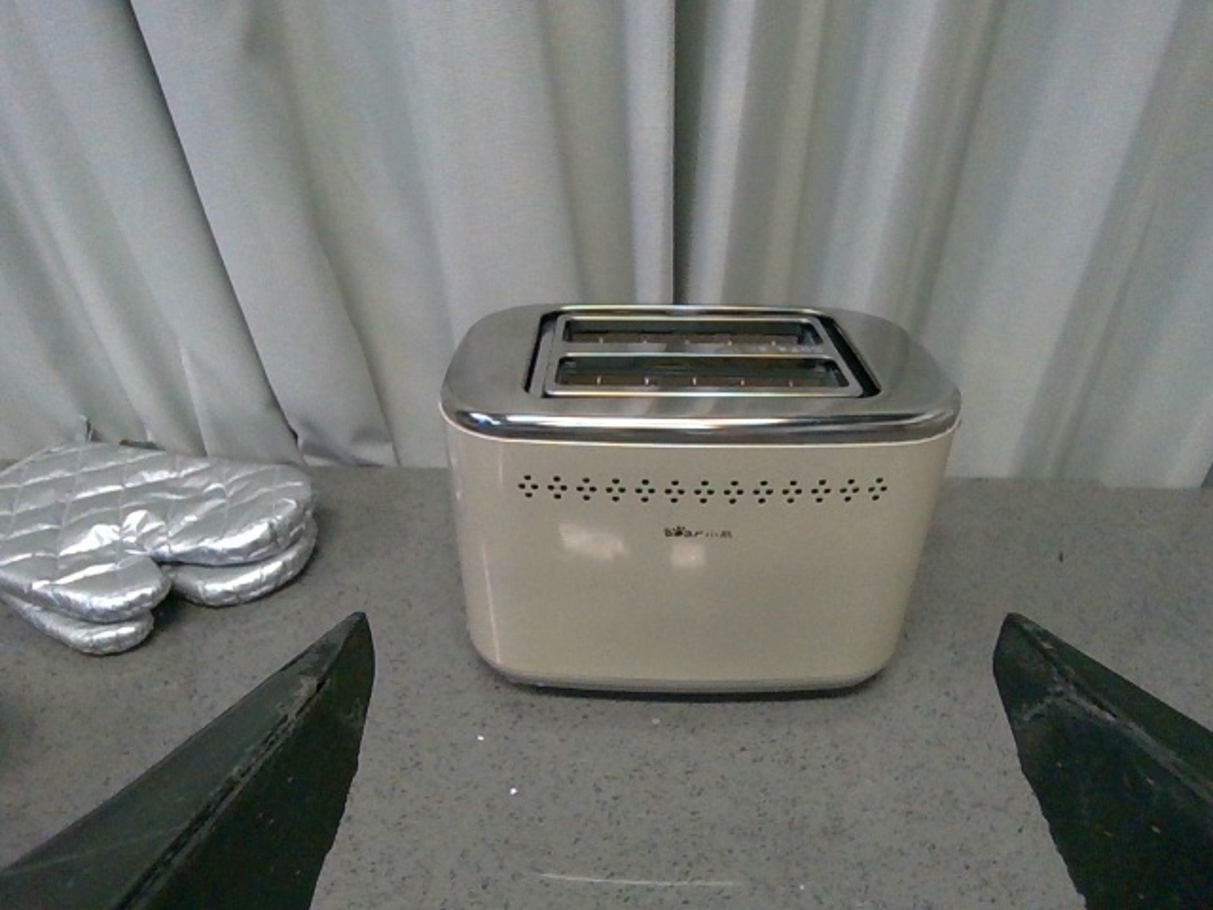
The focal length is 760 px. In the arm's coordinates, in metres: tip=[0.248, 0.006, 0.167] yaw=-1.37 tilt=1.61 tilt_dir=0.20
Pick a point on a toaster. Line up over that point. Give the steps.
Toaster: at (696, 488)
Spot straight below the gripper: below the image
Offset right in the image ≈ 0.028 m
Offset up in the image ≈ 0.220 m
Image right, in the arm's axes = (cos(yaw), sin(yaw)) = (cos(-1.37), sin(-1.37)) = (0.199, -0.980)
Image up, in the arm's axes = (-sin(yaw), cos(yaw)) = (0.980, 0.199)
Move = offset right * image right + offset up * image up = 0.028 * (0.199, -0.980) + 0.220 * (0.980, 0.199) = (0.221, 0.016) m
Goal = tip + move = (0.248, 0.006) + (0.221, 0.016) = (0.469, 0.022) m
Length of the move = sqrt(0.221^2 + 0.016^2) = 0.222 m
Already lined up (within 0.02 m)? 0.222 >= 0.02, so no
